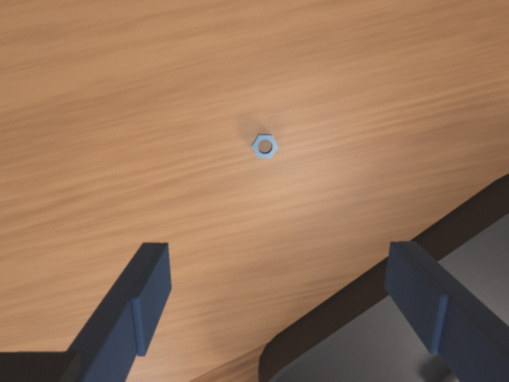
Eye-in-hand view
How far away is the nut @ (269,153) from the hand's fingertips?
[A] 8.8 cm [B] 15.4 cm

A

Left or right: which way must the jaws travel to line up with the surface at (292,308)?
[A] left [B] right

B

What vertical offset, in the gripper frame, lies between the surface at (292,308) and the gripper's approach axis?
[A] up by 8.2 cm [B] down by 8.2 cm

B

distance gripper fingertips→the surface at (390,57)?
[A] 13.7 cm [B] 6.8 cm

A

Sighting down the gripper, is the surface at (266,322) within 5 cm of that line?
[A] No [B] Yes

A

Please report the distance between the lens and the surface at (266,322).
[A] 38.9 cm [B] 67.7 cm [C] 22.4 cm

C

